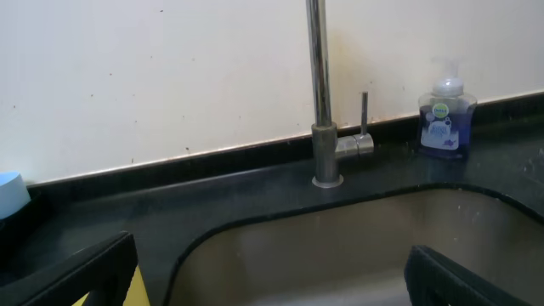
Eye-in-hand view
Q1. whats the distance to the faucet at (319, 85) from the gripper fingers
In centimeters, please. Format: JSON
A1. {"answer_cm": 33.7}

